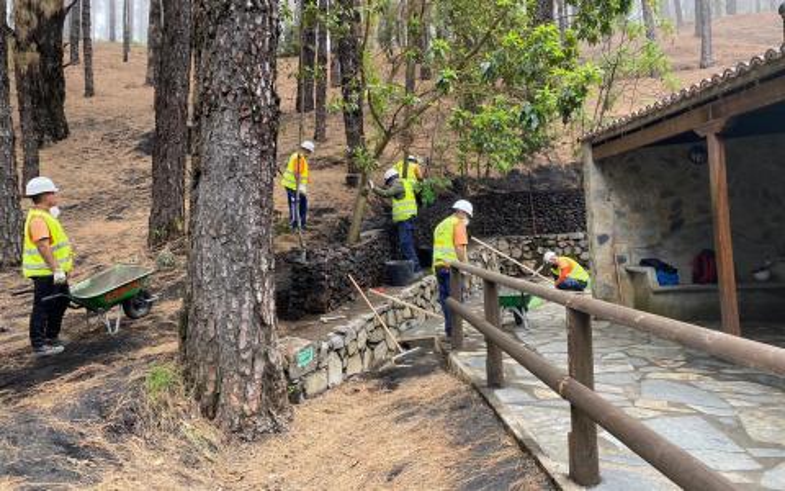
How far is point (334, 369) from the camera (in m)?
7.285
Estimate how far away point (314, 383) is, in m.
6.830
